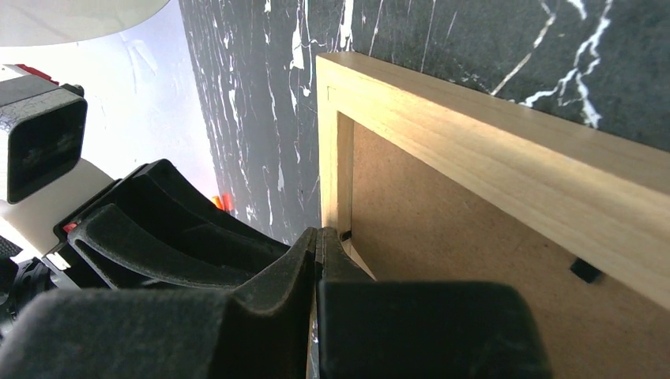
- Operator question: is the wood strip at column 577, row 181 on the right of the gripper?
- yes
